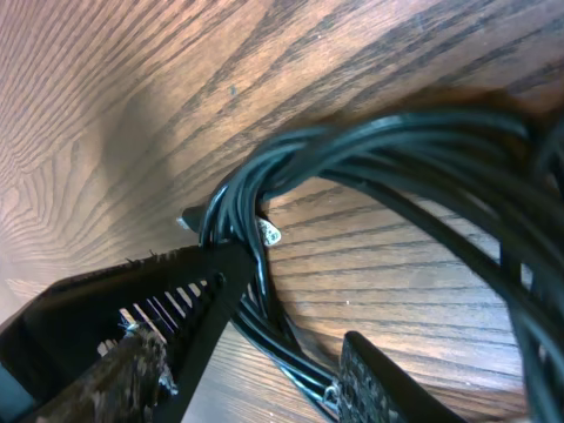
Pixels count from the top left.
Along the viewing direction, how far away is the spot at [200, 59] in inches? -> 5.2
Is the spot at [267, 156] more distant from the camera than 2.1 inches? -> yes
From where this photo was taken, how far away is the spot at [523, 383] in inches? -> 4.7
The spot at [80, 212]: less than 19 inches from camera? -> yes
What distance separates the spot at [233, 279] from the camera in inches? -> 6.0
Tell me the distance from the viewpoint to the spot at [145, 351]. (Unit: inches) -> 3.1
